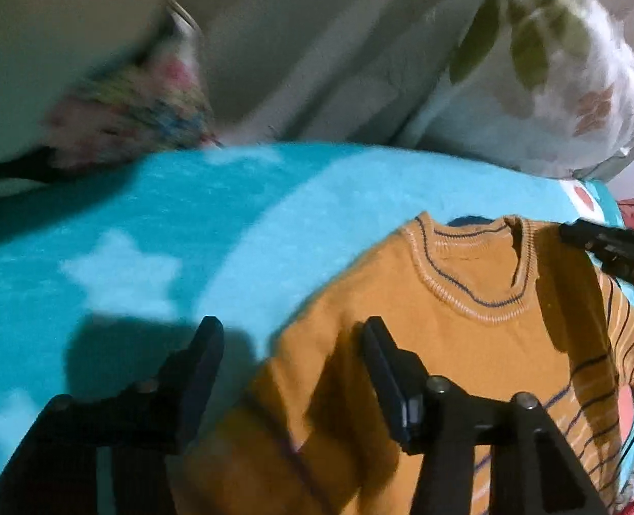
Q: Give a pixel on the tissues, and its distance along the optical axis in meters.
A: tissues not found
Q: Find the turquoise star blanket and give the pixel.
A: (134, 227)
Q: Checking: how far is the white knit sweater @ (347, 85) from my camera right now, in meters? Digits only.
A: white knit sweater not visible
